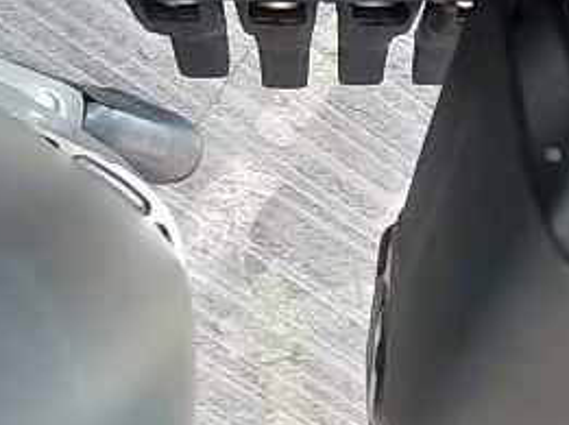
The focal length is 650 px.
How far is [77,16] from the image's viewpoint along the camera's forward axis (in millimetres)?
587

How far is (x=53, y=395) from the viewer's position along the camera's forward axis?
84 millimetres

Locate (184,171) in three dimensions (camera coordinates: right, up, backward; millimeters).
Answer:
(-94, 39, -616)

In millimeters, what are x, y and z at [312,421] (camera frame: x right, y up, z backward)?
(30, -213, -690)

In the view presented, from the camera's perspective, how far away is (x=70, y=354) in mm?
90

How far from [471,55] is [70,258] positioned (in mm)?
70

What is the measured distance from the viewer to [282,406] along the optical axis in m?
0.683

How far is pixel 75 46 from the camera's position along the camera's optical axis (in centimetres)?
59.3

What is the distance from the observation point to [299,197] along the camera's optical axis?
641mm

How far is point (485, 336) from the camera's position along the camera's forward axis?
65mm

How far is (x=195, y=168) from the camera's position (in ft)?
2.040

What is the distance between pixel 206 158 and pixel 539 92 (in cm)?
58.3

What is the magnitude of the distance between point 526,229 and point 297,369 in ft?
2.105

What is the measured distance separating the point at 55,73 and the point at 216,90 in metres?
0.145

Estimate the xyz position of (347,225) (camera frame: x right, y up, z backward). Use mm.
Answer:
(64, -13, -651)

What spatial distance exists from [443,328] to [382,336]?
2.4 centimetres

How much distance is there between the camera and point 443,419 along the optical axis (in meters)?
0.078
